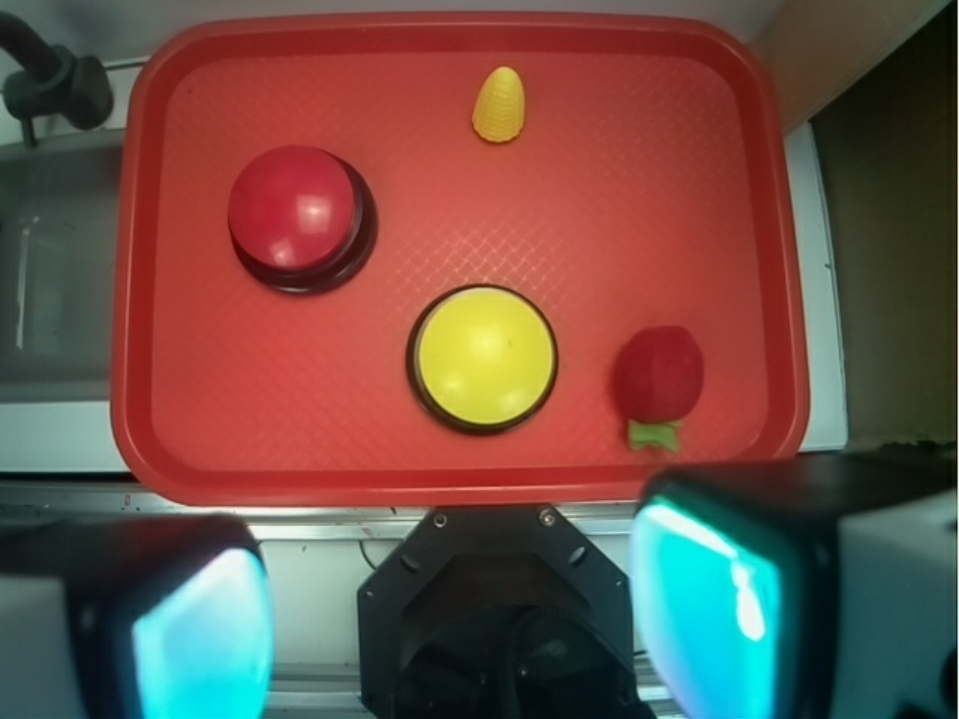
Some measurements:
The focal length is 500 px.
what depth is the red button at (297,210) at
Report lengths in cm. ~25.8 cm
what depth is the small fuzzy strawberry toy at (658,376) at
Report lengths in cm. ~26.3 cm
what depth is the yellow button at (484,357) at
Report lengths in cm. ~25.9 cm
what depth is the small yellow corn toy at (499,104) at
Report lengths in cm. ~27.4 cm
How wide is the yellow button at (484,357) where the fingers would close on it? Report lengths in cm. ~8.0 cm
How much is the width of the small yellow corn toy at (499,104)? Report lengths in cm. ~2.9 cm
